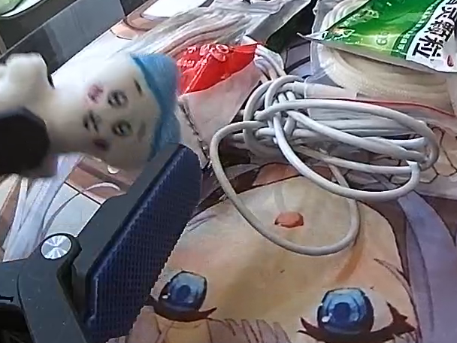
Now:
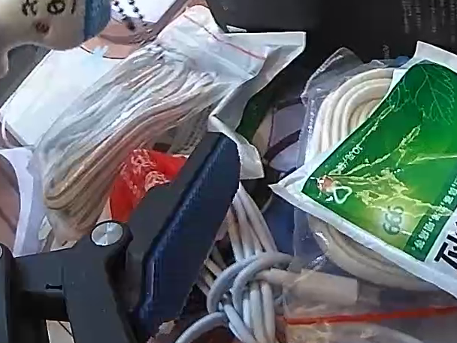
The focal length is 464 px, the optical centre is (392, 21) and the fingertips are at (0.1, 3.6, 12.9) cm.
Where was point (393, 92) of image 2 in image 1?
out of view
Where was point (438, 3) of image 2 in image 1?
out of view
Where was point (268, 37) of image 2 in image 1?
out of view
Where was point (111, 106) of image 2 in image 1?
[165, 31]
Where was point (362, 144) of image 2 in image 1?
[357, 12]
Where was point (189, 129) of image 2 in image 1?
[226, 42]
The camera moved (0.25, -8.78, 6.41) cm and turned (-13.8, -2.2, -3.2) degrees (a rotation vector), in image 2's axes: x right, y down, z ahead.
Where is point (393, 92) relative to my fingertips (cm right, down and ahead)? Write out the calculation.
Match in image 1: out of view, so can't triangulate
Depth by eye ≈ 14.7 cm
Right of the camera = (x - centre x) × depth / focal length = (393 - 392) × 14.7 / 464 = 0.0 cm
Down from the camera = (y - centre y) × depth / focal length = (92 - 21) × 14.7 / 464 = 2.2 cm
From the fingertips = (right, down, depth) - fingertips = (0.0, 2.2, 14.7) - (0.1, 3.6, 12.9) = (-0.1, -1.4, 1.8) cm
Would closing now pinch that exact spot? no
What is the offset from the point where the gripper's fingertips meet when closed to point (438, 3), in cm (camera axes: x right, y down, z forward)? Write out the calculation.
Match in image 1: out of view, so can't triangulate
Depth by eye ≈ 15.2 cm
Right of the camera = (x - centre x) × depth / focal length = (438 - 392) × 15.2 / 464 = 1.5 cm
Down from the camera = (y - centre y) × depth / focal length = (3 - 21) × 15.2 / 464 = -0.6 cm
From the fingertips = (right, down, depth) - fingertips = (1.5, -0.6, 15.2) - (0.1, 3.6, 12.9) = (1.4, -4.2, 2.3) cm
Would closing now pinch that exact spot? no
